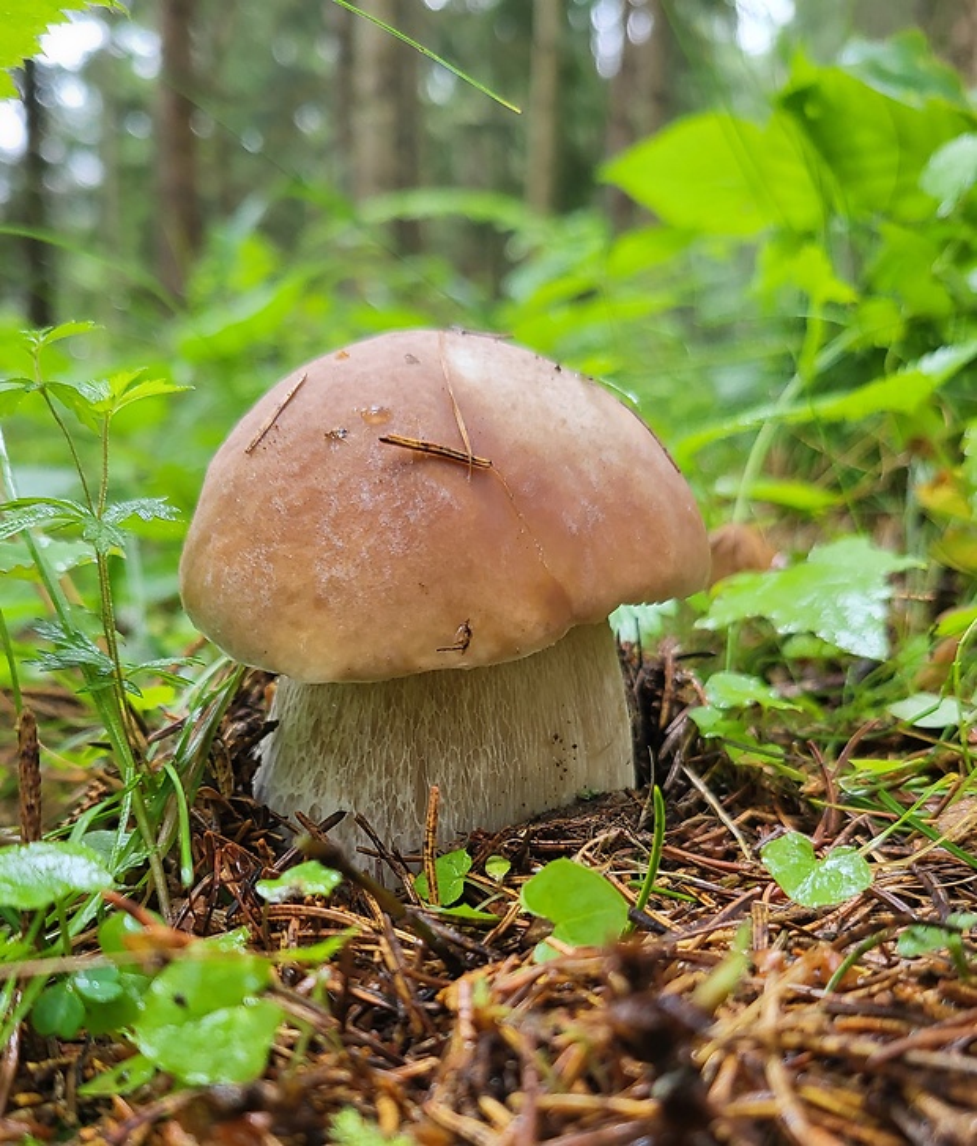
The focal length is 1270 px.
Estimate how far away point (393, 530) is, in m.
0.234
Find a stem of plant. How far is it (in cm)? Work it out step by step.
Position in the image: (654, 852)
Edges: (629, 933), (657, 785)
Size in the image = √((657 − 629)² + (933 − 785)²) = 151 px
True size ≈ 2.6 cm
Depth = focal length × true size ÷ size in the image = 1270 × 2.6 ÷ 151 = 21.9 cm
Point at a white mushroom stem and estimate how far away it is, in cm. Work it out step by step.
Position in the image: (454, 743)
Edges: (256, 777), (627, 714)
Size in the image = √((627 − 256)² + (777 − 714)²) = 376 px
True size ≈ 7.8 cm
Depth = focal length × true size ÷ size in the image = 1270 × 7.8 ÷ 376 = 26.3 cm
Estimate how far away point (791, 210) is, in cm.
43.4
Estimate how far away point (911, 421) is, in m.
0.357
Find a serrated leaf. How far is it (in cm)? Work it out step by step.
Position in the image: (820, 596)
Edges: (711, 604), (917, 563)
Size in the image = √((917 − 711)² + (604 − 563)²) = 210 px
True size ≈ 4.7 cm
Depth = focal length × true size ÷ size in the image = 1270 × 4.7 ÷ 210 = 28.4 cm
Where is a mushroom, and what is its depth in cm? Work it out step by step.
Position in the image: (435, 580)
Edges: (397, 845), (478, 334)
Size in the image = √((478 − 397)² + (845 − 334)²) = 517 px
True size ≈ 10.0 cm
Depth = focal length × true size ÷ size in the image = 1270 × 10.0 ÷ 517 = 24.6 cm
